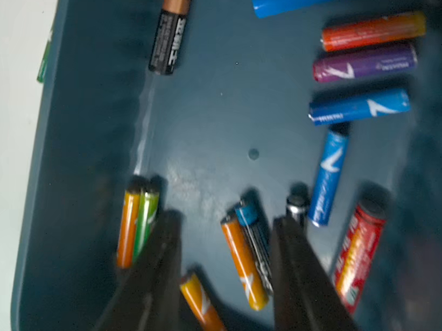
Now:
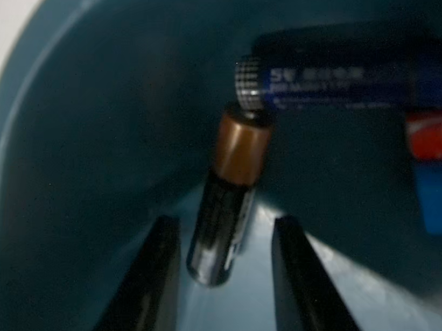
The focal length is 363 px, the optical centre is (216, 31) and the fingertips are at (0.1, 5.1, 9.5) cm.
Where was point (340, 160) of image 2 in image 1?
out of view
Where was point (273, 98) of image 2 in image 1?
out of view
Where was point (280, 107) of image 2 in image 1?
out of view
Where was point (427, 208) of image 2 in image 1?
[256, 5]
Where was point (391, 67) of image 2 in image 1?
out of view
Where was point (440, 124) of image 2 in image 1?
out of view
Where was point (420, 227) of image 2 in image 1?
[258, 20]
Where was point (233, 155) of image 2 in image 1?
out of view
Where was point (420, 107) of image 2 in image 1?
out of view
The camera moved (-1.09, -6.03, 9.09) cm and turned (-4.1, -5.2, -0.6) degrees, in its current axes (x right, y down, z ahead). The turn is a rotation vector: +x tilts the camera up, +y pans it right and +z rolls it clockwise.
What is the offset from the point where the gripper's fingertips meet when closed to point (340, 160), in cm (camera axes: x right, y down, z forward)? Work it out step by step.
In image 1: out of view, so can't triangulate
Depth: about 9.3 cm
Right of the camera: about 3.2 cm
Down from the camera: about 3.1 cm
Offset = (right, down, depth) - fingertips = (3.2, 3.1, 9.3) - (0.1, 5.1, 9.5) = (3.1, -2.0, -0.2) cm
Is that point where the fingertips would close? no
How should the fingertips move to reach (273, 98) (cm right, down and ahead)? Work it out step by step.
In image 1: out of view, so can't triangulate
Depth: about 8.6 cm
Right of the camera = (x - centre x) * depth / focal length = (273 - 216) * 8.6 / 363 = 1.4 cm
Down from the camera = (y - centre y) * depth / focal length = (98 - 31) * 8.6 / 363 = 1.6 cm
Offset = (right, down, depth) - fingertips = (1.4, 1.6, 8.6) - (0.1, 5.1, 9.5) = (1.3, -3.5, -0.9) cm
Is that point where the fingertips would close? no
